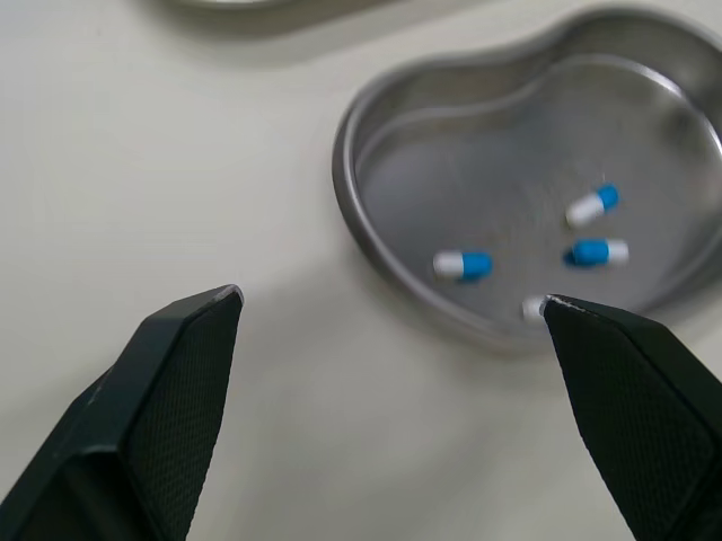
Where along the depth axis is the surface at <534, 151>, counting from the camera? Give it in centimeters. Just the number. 16.7
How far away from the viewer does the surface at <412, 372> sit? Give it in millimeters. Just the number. 130
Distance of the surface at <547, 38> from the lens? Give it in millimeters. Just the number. 170
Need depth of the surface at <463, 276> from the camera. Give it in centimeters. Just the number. 14.3
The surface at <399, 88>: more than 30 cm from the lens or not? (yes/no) No
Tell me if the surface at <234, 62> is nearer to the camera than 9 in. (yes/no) Yes
